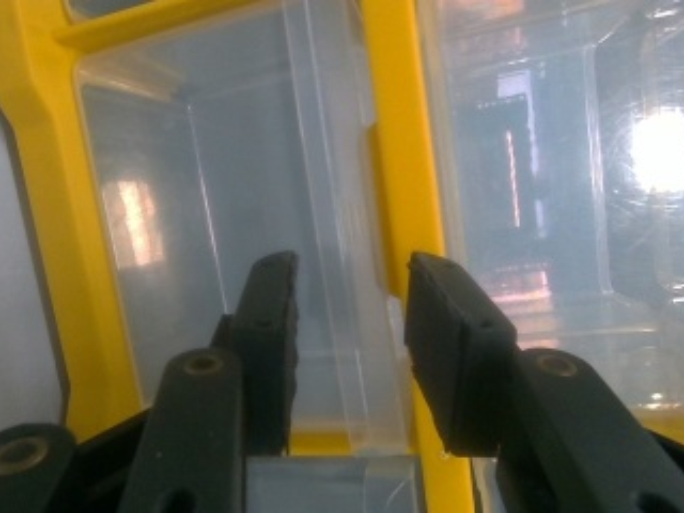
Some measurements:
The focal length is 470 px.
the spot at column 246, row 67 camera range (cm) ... 12.0
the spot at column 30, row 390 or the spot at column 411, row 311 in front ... spot at column 411, row 311
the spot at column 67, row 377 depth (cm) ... 14.3
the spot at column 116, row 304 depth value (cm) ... 13.4
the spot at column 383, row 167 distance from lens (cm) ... 11.0
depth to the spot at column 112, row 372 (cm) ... 13.1
